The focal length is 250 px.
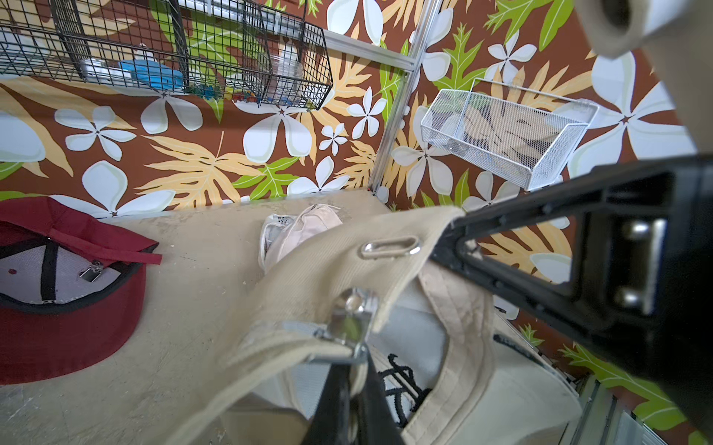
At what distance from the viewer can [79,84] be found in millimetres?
403

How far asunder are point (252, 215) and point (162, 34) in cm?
35.5

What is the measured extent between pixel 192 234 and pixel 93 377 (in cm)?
26.5

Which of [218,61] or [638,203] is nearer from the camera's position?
[638,203]

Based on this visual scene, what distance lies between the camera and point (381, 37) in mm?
649

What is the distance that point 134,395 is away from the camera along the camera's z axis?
1.012ft

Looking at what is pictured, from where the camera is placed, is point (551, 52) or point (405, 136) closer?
point (551, 52)

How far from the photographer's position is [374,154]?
885 millimetres

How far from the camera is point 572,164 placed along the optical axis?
19.15 inches

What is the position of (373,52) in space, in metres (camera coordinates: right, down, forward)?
(0.051, -0.400, 0.642)

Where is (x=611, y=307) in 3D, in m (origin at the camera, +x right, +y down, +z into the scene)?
(0.086, 0.028, 0.083)

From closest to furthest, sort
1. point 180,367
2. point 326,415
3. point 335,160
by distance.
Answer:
point 326,415, point 180,367, point 335,160

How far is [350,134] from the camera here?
772 mm

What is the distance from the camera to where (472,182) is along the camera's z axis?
659 millimetres

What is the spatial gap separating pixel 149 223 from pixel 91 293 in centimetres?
17.4

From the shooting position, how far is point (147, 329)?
367 millimetres

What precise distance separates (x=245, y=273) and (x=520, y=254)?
2.026 ft
